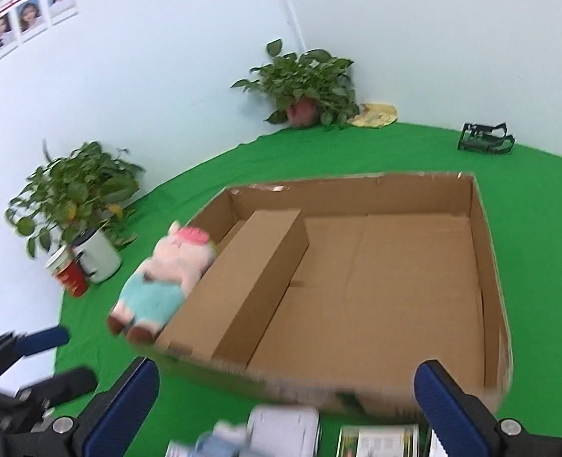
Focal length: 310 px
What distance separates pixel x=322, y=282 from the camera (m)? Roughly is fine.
0.39 metres
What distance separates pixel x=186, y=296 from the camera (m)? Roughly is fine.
0.35 metres
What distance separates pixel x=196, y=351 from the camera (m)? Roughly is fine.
0.27 metres
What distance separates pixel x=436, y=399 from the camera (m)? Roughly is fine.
0.08 metres
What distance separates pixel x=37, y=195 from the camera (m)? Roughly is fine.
0.73 metres
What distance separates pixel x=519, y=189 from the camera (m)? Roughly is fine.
0.46 metres
